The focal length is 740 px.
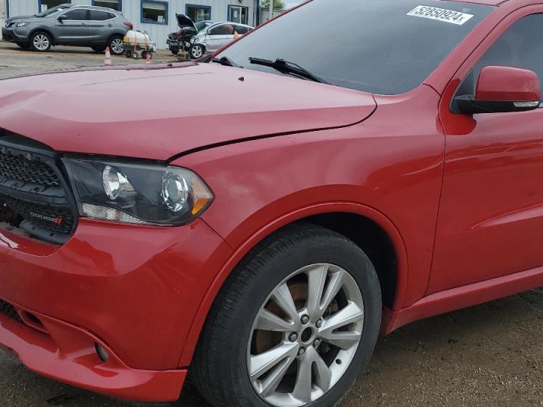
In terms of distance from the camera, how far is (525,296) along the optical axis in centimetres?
459

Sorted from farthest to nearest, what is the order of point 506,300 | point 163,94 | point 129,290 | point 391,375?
point 506,300, point 391,375, point 163,94, point 129,290

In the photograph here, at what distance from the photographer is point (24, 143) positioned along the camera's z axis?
270 centimetres

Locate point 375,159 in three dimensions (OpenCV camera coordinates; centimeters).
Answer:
(40, -17, 281)

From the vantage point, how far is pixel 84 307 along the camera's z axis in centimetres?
242

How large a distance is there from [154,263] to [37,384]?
1115mm

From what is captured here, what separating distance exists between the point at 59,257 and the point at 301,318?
34.5 inches

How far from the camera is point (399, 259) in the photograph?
300cm

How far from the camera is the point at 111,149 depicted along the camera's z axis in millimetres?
2437

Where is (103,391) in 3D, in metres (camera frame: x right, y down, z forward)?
(-0.54, 0.61, 2.46)

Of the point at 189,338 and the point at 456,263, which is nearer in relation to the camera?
the point at 189,338

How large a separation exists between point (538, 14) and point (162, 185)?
223 centimetres

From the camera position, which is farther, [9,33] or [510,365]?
[9,33]

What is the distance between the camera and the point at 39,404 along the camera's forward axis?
2.99m

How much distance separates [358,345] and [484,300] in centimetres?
85

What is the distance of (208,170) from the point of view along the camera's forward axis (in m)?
2.43

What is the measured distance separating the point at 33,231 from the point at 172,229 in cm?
58

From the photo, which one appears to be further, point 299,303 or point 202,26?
point 202,26

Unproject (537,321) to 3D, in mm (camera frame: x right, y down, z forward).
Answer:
(1534, 684, 4151)

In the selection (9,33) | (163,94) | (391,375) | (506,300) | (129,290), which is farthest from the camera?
(9,33)

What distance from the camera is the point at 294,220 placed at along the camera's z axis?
2.64 meters

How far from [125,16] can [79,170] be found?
29.4 metres

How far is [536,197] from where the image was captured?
3453 millimetres
